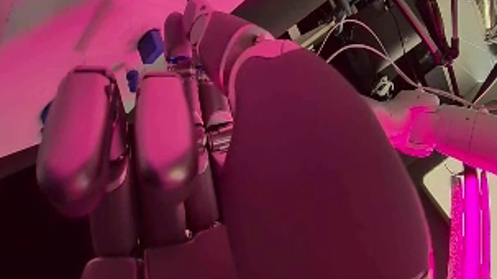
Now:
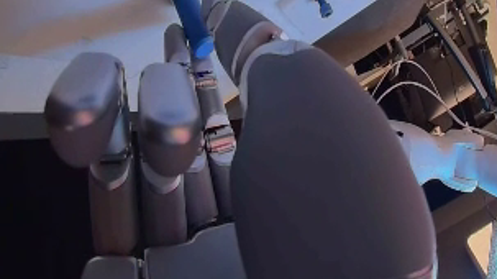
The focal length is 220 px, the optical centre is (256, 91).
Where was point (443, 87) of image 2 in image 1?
[390, 42]
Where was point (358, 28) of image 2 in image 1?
out of view
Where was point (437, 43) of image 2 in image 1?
out of view
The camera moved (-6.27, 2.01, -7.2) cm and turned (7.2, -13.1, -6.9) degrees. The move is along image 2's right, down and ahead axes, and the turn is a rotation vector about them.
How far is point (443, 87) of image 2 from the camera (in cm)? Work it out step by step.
In image 1: (390, 42)
Lens distortion: too large to triangulate
Depth by eye ≈ 116.7 cm
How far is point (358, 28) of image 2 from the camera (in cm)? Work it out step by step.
In image 1: out of view, so can't triangulate
Depth by eye ≈ 40.0 cm
